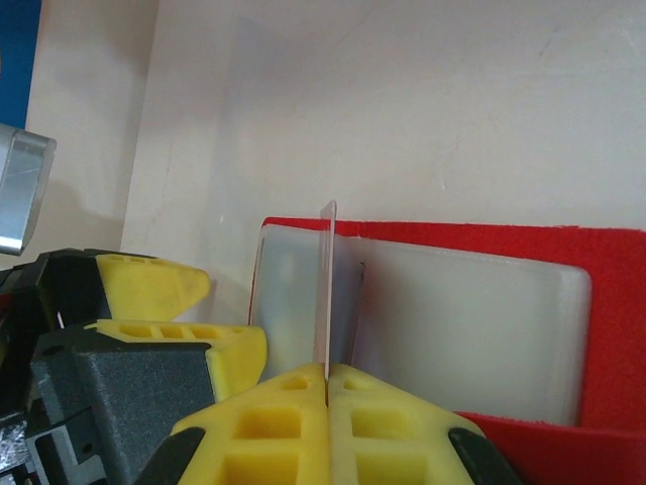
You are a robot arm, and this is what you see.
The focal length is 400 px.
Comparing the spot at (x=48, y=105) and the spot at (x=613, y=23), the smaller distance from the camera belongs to the spot at (x=613, y=23).
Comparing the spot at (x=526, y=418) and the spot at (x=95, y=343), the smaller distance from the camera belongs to the spot at (x=526, y=418).
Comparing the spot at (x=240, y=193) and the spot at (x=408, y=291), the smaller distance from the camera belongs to the spot at (x=408, y=291).
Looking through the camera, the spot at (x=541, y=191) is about 9.0cm away.
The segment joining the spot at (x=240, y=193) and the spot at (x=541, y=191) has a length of 17.0cm.
